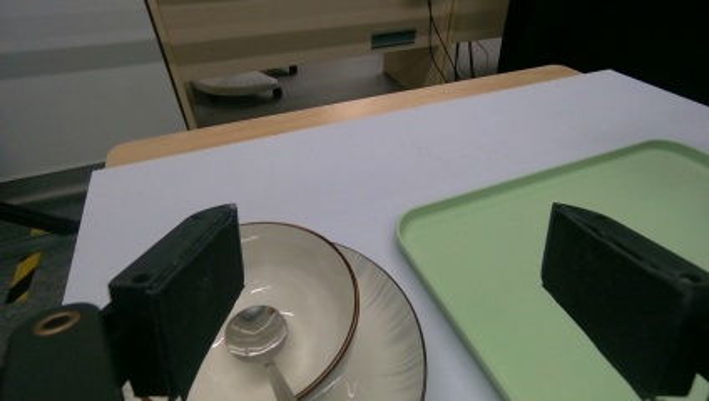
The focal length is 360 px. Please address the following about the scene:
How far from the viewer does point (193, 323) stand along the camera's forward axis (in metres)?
0.072

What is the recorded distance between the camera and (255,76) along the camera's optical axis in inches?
73.40

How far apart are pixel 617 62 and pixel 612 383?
44.25 inches

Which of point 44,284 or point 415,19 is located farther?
point 415,19

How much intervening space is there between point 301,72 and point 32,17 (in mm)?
1301

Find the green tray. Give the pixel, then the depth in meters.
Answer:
[502,243], 0.310 meters

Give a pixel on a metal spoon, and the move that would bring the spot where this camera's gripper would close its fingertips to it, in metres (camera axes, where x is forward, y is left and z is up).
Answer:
[256,331], offset (0.100, 0.068, -0.070)

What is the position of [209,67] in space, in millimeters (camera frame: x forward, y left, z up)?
(1340, 539, 494)

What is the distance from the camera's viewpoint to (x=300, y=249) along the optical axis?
22.2 cm

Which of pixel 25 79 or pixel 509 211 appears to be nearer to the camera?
pixel 509 211

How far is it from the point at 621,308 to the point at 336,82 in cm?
209.3

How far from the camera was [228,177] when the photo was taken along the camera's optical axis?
0.381 m

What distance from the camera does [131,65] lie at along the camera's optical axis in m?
1.188

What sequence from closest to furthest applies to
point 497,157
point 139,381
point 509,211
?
point 139,381, point 509,211, point 497,157

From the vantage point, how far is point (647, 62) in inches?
37.54

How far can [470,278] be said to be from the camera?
0.281 metres

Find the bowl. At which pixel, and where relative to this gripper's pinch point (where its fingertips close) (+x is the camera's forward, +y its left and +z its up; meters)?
[293, 271], offset (0.112, 0.048, -0.037)

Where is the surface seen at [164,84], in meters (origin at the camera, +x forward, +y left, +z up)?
(1.264, 0.667, 0.408)

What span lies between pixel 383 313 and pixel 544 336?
0.365 ft

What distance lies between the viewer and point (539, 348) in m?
0.237
